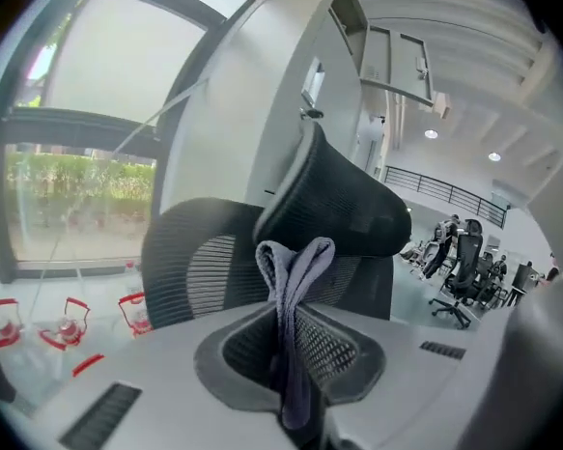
[request] Work out how far the point at (x=381, y=173) is from the camera's viewpoint. Answer in a sentence.
[reply] The point at (x=381, y=173) lies at roughly 555.3 centimeters from the camera.
[request] Assess if the grey cloth seen at (x=293, y=270) is at a larger distance from the camera than the point at (x=360, y=155). Answer yes or no.
[reply] No
[request] Verify: the point at (x=264, y=119) has smaller depth from the camera than the point at (x=160, y=258). Answer yes or no.
[reply] No
[request] Estimate the depth separation of the point at (x=409, y=182) relative to the point at (x=372, y=225). Answer in a sentence.
[reply] The additional distance from the camera to the point at (x=409, y=182), beyond the point at (x=372, y=225), is 496.5 centimeters.
[request] Quick one: depth of the point at (x=223, y=152)? Answer in a sentence.
[reply] From the viewpoint of this photo, the point at (x=223, y=152) is 22.5 centimeters away.
[request] How far from the point at (x=360, y=155) is the point at (x=372, y=225)? Answer in a sentence.
[reply] In the real scene, the point at (x=372, y=225) and the point at (x=360, y=155) are separated by 42.4 centimeters, point to point.
[request] Tell me how far it is between the grey cloth seen at (x=293, y=270) and the point at (x=160, y=258). Answer in a sentence.
[reply] The actual distance between the grey cloth seen at (x=293, y=270) and the point at (x=160, y=258) is close to 12.5 centimeters.
